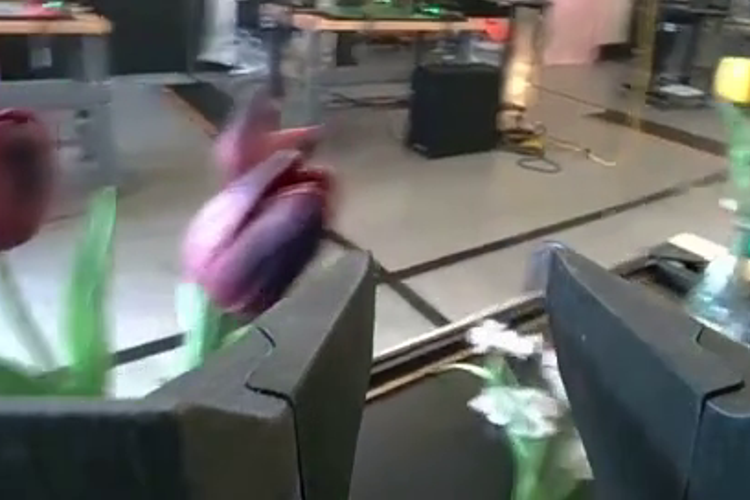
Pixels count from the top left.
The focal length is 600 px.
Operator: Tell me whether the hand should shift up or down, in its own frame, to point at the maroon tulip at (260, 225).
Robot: down
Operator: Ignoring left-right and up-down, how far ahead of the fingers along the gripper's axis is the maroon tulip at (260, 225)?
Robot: 12.6 centimeters
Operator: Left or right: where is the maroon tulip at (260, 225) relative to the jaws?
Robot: left
